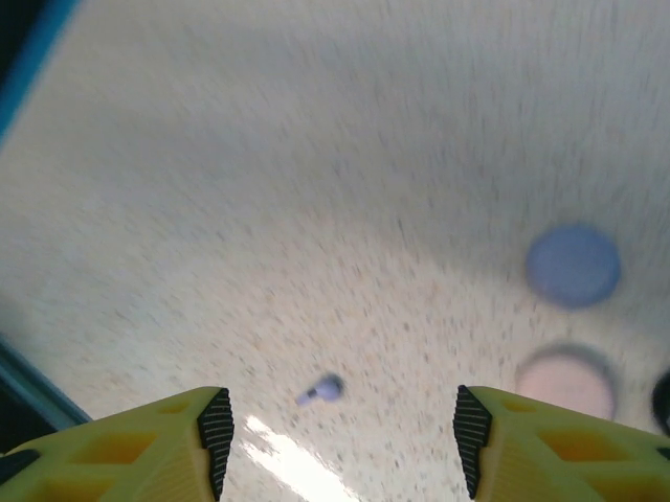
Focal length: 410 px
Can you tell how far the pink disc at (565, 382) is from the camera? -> Roughly 22.2 cm.
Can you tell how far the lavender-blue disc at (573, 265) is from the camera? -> Roughly 23.3 cm.
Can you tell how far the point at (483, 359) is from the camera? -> Roughly 25.6 cm.
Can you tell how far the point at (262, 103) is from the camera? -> Roughly 37.3 cm.
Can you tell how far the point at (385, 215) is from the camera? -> Roughly 30.3 cm.
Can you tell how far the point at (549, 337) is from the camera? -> Roughly 24.6 cm.
